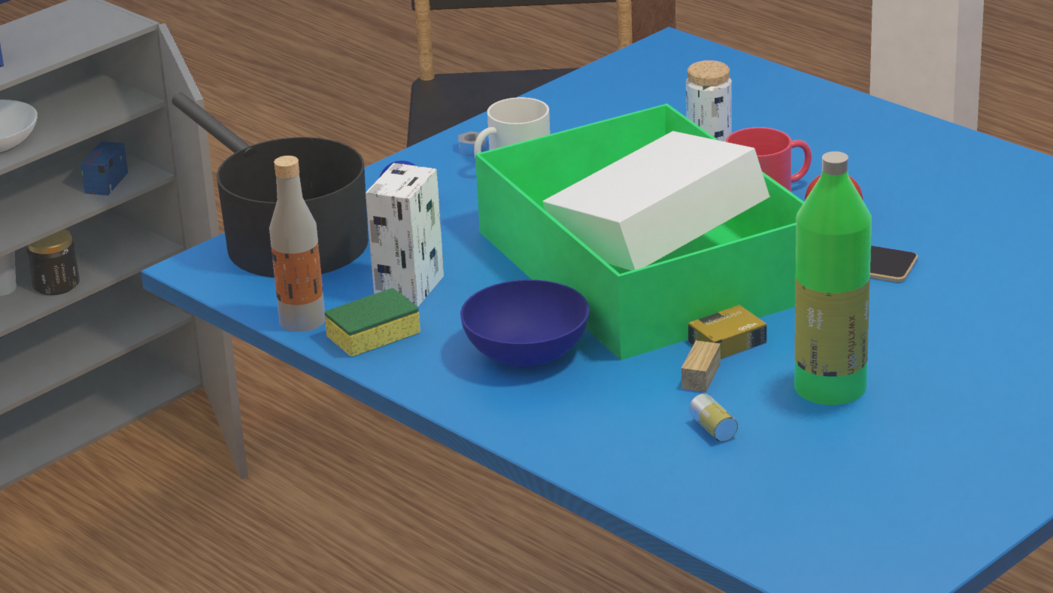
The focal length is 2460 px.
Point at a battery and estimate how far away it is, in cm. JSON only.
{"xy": [713, 418], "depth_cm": 289.9}
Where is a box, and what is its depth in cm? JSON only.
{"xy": [660, 198], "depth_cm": 310.9}
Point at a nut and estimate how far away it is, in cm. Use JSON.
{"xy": [469, 143], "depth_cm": 359.2}
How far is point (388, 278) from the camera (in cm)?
321.2
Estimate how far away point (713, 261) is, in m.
3.080
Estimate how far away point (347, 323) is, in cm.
311.2
